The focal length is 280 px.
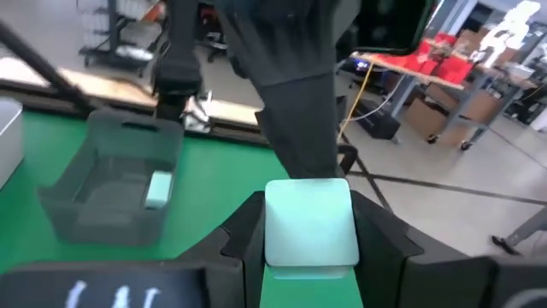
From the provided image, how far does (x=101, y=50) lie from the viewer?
2.229 metres

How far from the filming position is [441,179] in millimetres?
2722

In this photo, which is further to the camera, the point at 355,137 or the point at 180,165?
the point at 355,137

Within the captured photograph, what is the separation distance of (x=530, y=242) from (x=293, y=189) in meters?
3.093

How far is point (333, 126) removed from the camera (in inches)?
4.08

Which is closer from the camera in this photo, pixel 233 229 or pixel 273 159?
pixel 233 229

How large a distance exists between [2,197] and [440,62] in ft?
10.305

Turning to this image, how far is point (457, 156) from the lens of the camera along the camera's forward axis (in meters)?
3.319

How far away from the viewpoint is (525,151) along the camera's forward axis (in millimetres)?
4125

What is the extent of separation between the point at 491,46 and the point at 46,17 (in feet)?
14.695

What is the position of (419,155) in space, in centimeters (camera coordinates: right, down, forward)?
(157.4, -0.8, 299.1)

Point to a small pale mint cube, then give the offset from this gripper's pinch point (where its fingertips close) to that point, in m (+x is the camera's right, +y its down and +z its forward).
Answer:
[310,221], offset (0.002, 0.004, -0.015)

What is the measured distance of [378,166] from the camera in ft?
8.269

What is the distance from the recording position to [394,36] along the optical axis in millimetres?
170

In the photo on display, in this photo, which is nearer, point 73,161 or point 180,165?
point 73,161

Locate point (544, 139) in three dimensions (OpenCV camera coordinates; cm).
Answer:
(474.6, -29.8, 480.1)

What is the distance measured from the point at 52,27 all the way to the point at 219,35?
173.3cm

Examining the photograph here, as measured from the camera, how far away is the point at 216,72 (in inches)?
117.85
